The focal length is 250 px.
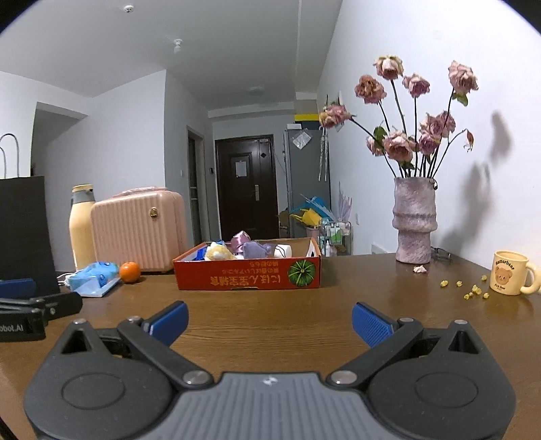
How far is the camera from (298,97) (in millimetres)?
3493

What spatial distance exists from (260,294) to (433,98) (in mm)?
892

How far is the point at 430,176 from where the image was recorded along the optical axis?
0.570 meters

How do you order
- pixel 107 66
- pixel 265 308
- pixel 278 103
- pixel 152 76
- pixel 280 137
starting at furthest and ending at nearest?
pixel 280 137
pixel 278 103
pixel 152 76
pixel 107 66
pixel 265 308

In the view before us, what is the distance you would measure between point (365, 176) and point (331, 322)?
1551 mm

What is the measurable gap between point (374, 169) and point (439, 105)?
0.847m

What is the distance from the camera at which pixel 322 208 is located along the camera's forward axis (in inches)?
102.02

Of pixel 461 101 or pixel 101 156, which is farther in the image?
pixel 101 156

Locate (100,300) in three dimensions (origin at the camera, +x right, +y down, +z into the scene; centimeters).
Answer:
(-40.2, 13.2, 48.2)

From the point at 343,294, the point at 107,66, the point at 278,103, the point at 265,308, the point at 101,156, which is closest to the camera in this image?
the point at 265,308

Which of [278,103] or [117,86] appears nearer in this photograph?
[117,86]

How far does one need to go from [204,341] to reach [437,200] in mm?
889

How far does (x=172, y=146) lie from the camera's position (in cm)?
287.8

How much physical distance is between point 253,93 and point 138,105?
197.1 centimetres

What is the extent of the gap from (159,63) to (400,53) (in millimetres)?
2759

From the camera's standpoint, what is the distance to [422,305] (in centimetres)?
38.8

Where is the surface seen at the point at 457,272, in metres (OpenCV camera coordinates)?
(0.478, 0.071, 0.514)

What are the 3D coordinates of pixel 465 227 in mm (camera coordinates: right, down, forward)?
(612, -52, 620)

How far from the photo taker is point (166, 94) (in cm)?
255.9

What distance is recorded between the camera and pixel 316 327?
369 millimetres

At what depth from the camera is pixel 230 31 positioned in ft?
6.077

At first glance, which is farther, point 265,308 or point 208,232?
point 208,232

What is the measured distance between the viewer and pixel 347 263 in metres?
0.687
